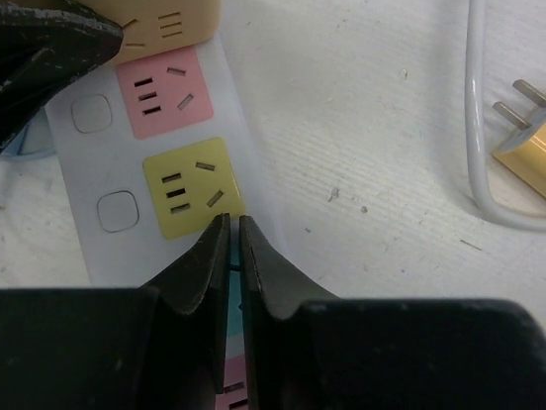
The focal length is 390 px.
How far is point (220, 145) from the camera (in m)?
0.154
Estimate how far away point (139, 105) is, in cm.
15.7
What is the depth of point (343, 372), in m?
0.030
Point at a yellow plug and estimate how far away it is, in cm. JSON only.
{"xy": [520, 153], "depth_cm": 15.0}
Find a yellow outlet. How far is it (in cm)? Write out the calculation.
Location: (193, 186)
Opposite edges: (153, 200), (233, 175)
Size in the image = √((233 - 153)² + (200 - 175)²) = 84 px
Physical size ≈ 3.2 cm
Depth = focal length × physical size / size in the image = 390 × 3.2 / 84 = 14.9 cm
